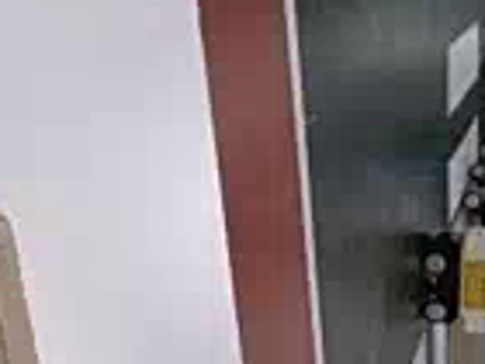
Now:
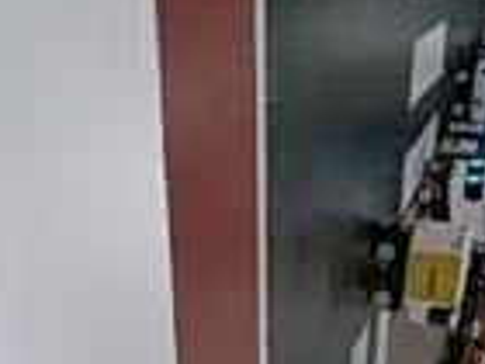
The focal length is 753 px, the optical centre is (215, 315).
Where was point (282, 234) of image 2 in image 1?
[331, 257]
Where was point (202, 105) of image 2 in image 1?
[240, 137]
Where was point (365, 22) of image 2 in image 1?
[398, 33]
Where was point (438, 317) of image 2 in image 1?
out of view
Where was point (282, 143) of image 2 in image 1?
[324, 166]
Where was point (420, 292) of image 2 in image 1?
[476, 301]
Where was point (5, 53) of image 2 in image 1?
[20, 173]
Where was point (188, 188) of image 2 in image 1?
[233, 223]
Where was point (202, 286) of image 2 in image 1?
[254, 320]
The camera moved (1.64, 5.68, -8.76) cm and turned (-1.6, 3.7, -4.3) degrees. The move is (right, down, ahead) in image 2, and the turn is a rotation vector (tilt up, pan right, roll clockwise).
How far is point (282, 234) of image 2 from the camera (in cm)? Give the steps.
Same point in image 1: (331, 257)
Lens distortion: small
With the camera's turn undone = (331, 257) rotated by (1.6, -3.7, 4.3) degrees = (287, 243)
Disparity in y = 243 − 234 = 9 px, too small to triangulate
Depth by eye ≈ 356.2 cm
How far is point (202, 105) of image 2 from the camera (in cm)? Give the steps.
Same point in image 1: (240, 137)
Lens distortion: small
With the camera's turn undone = (240, 137) rotated by (1.6, -3.7, 4.3) degrees = (206, 115)
Disparity in y = 115 − 105 = 10 px
Pixels from centre = 115 − 315 = -200 px
Depth = (focal length × move down − pixels from centre × move ahead) / disparity = (753 × 5.68 − (-200) × (-8.76)) / 10 = (4277.04 − 1752) / 10 = 2525.04 / 10 = 252.5 cm
